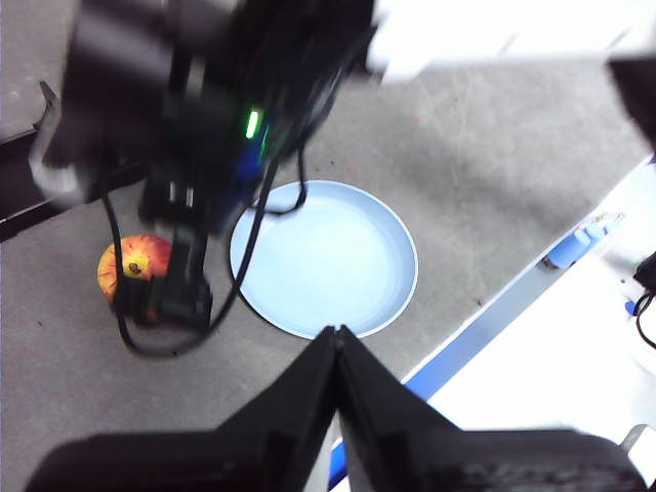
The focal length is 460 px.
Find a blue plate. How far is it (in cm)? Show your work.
Pixel: (322, 255)
Edges: (256, 240), (415, 288)
Size in the image = √((415 - 256)² + (288 - 240)²) = 166 px
Physical size ≈ 17.6 cm
Distance = focal length · physical size / size in the image = 460 · 17.6 / 166 = 48.8 cm
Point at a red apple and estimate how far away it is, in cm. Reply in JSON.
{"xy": [132, 263], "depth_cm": 40.6}
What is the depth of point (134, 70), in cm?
23.2
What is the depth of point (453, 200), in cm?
58.7
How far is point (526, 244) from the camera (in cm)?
56.7
